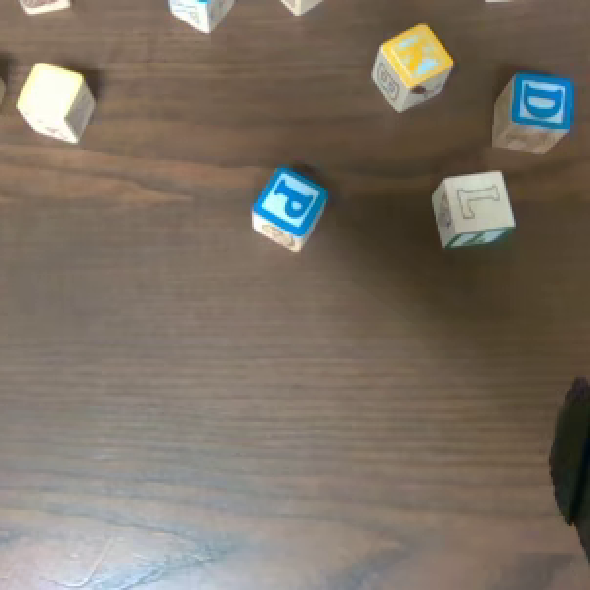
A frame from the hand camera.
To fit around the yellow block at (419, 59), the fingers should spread 29 mm.
